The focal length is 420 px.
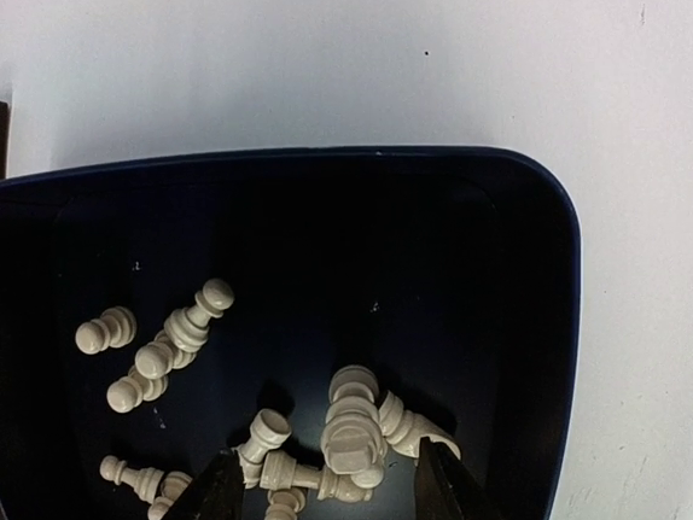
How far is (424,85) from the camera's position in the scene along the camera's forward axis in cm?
14.2

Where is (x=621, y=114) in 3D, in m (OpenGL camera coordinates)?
(0.115, 0.060, -0.140)

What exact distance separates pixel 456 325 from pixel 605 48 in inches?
5.31

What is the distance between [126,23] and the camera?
5.63 inches

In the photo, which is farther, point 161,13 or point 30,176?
point 161,13

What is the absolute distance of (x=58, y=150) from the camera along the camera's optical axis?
0.15m

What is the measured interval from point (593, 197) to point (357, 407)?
11.8 centimetres

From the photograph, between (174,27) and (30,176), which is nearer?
(30,176)

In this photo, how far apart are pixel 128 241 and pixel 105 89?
0.07 meters

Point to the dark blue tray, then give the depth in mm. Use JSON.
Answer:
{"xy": [534, 233], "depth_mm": 111}

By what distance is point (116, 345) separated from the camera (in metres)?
0.14

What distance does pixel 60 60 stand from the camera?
0.14 m

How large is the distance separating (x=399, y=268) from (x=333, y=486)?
8.4 cm

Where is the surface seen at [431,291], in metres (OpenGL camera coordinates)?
(0.030, -0.011, -0.144)

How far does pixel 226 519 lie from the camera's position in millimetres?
76

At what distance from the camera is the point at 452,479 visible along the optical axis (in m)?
0.07

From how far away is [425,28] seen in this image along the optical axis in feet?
0.46
